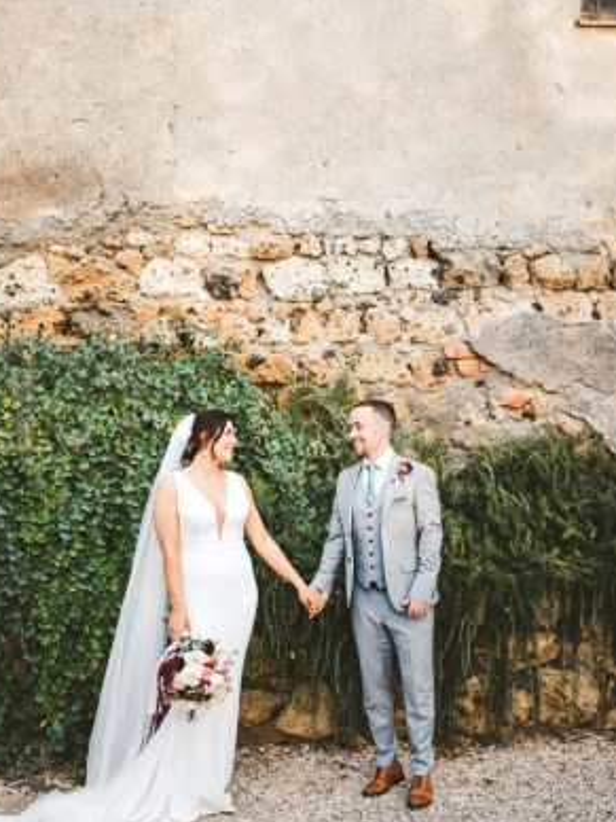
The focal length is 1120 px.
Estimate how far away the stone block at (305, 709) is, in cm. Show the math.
Edge pixels: (276, 720), (334, 720)
Real size ≈ 29.2 cm
Size in the image = 334 − 276 = 58 px
Depth = focal length × real size ÷ size in the image = 1120 × 29.2 ÷ 58 = 563.9 cm
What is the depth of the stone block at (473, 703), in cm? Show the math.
Edge pixels: (471, 676), (474, 737)
Real size ≈ 31.1 cm
Size in the image = √((474 − 471)² + (737 − 676)²) = 61 px
Depth = focal length × real size ÷ size in the image = 1120 × 31.1 ÷ 61 = 571.0 cm
